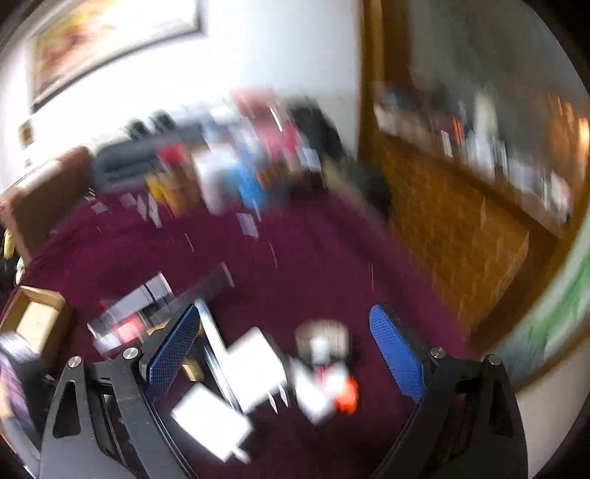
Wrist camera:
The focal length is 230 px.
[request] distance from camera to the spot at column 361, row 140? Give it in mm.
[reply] about 1424 mm
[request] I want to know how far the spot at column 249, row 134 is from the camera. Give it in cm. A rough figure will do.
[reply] about 37 cm
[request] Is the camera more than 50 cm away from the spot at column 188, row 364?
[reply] no
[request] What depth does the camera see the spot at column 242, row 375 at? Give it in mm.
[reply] about 186 mm
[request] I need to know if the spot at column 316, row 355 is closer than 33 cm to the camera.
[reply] yes
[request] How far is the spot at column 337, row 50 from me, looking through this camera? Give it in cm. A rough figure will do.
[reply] about 121 cm
